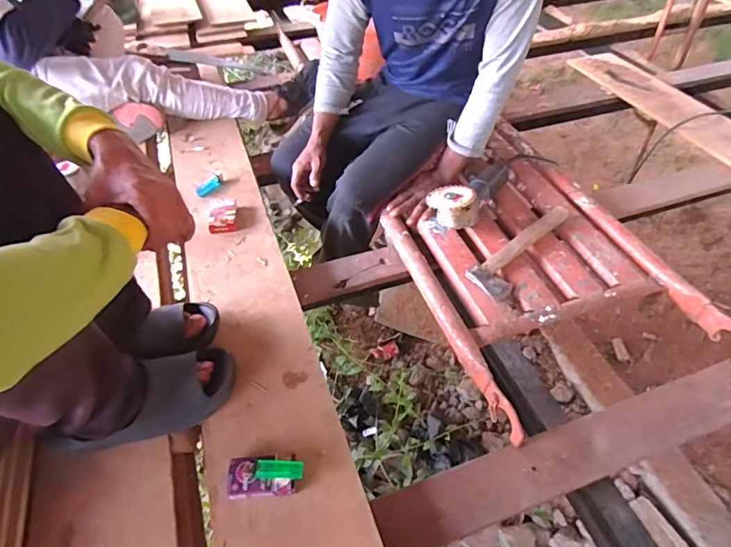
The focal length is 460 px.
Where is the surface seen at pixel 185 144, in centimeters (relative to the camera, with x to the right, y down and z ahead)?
(-47.6, -34.2, 121.8)

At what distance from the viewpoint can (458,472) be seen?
706 millimetres

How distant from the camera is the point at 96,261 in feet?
1.328

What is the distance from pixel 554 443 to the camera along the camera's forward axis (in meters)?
0.736

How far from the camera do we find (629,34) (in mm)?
1851

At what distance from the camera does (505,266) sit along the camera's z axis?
93.8cm

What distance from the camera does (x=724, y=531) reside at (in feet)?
4.470

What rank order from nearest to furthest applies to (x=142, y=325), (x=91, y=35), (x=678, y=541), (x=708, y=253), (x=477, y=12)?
(x=142, y=325)
(x=477, y=12)
(x=91, y=35)
(x=678, y=541)
(x=708, y=253)

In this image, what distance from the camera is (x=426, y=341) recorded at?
6.288 ft

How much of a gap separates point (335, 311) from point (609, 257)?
1.293 m

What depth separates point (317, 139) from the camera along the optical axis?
43.20 inches

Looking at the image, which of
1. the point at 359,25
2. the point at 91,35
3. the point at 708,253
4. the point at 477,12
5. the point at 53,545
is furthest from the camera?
the point at 708,253

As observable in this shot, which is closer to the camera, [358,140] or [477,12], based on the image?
[477,12]

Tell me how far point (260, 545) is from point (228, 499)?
7.2 cm

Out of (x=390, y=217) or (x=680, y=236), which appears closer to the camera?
(x=390, y=217)

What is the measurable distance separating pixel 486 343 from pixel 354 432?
1.014 metres

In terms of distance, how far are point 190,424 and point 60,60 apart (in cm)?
94.7

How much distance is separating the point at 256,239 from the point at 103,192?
492mm

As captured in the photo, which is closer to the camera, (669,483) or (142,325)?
(142,325)

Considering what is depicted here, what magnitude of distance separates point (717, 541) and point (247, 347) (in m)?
1.502

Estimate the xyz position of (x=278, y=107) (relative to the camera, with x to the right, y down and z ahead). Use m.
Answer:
(-0.260, -0.493, 1.373)

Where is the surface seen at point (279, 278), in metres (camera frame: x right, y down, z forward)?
(-0.168, 0.010, 0.903)

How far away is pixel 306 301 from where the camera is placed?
0.943 m
